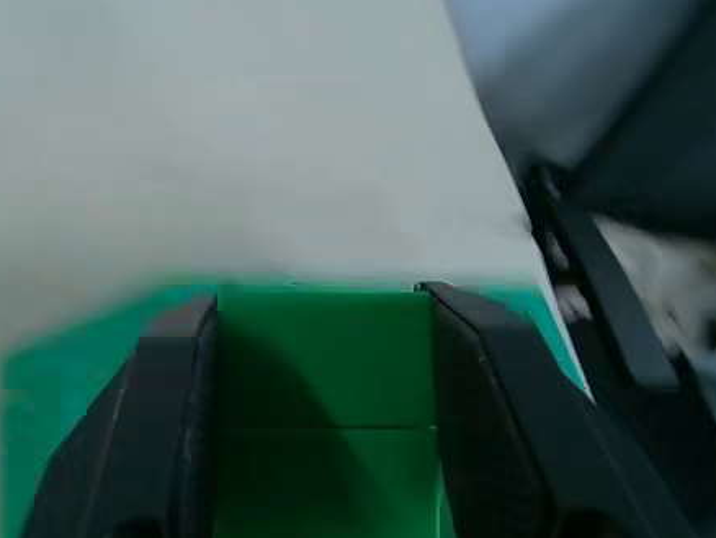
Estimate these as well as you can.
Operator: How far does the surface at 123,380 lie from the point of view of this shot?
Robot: 6.8 cm.
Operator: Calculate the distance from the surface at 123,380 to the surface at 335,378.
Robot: 3.1 cm.
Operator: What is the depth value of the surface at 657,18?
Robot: 84.6 cm.
